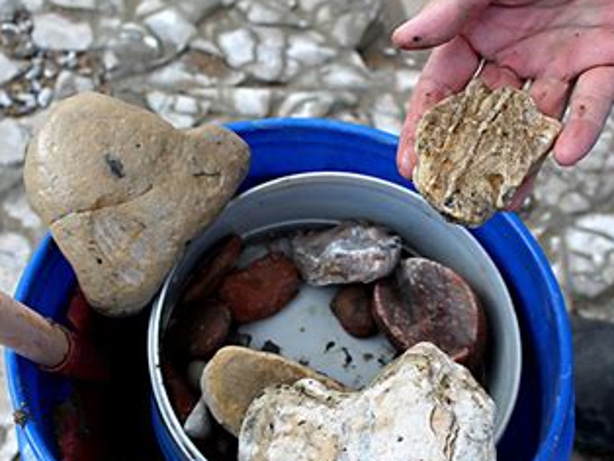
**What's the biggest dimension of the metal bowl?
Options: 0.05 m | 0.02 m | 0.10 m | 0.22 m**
0.22 m

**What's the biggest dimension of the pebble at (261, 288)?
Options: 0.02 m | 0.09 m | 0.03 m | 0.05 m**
0.05 m

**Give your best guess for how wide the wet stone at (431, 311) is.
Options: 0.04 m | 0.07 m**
0.07 m

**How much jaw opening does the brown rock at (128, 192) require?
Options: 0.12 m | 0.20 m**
0.12 m

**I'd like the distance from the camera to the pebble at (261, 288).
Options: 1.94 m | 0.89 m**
0.89 m

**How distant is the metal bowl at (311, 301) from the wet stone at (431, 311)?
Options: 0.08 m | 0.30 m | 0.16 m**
0.08 m

